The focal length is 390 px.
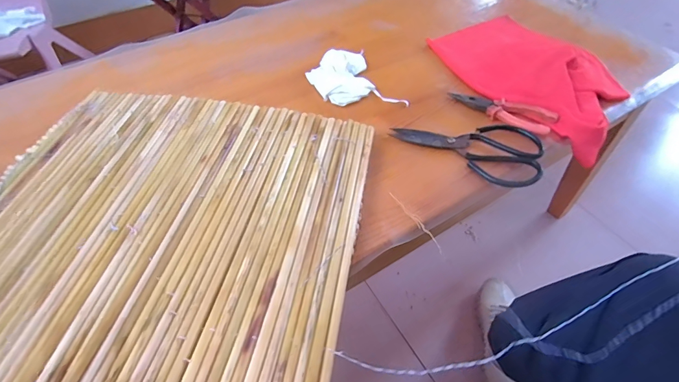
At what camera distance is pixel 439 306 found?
82.6 cm

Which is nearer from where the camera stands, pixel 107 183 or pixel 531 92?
pixel 107 183

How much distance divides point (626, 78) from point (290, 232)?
0.62 meters

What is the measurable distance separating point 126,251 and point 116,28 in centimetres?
110.6

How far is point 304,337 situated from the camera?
0.35 meters

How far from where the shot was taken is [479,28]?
2.315 feet

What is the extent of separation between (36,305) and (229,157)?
0.25m

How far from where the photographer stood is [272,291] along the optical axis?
378 millimetres

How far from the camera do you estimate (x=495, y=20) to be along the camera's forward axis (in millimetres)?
720

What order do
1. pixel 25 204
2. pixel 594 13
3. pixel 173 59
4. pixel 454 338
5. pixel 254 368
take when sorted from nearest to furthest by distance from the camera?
1. pixel 254 368
2. pixel 25 204
3. pixel 173 59
4. pixel 454 338
5. pixel 594 13

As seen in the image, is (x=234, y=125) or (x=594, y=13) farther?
(x=594, y=13)

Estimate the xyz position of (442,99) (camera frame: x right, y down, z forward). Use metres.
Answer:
(0.160, -0.142, 0.595)

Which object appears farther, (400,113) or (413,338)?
(413,338)

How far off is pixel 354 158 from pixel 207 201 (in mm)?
185

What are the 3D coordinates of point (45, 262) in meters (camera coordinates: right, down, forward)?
(-0.305, 0.074, 0.399)

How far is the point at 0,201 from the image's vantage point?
0.45 meters

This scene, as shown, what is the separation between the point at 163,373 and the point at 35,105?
503 millimetres

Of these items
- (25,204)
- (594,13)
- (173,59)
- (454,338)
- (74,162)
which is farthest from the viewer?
(594,13)

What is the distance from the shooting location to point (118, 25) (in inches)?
48.02

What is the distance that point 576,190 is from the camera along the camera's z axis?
35.70 inches

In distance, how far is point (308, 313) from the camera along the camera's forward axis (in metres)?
0.36

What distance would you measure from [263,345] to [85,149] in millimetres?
360

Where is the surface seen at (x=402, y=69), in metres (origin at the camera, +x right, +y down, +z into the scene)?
(0.104, -0.202, 0.642)
